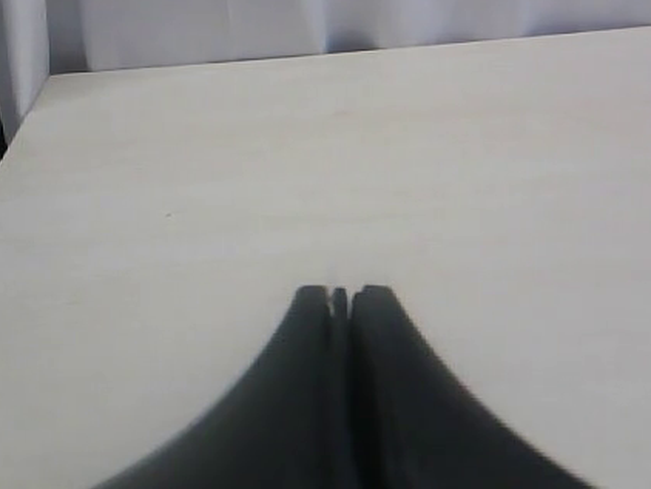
measured depth of the spot at pixel (219, 235)	471 millimetres
farther from lens, the spot at pixel (451, 437) or the spot at pixel (62, 266)	the spot at pixel (62, 266)
the spot at pixel (227, 68) depth	661 millimetres
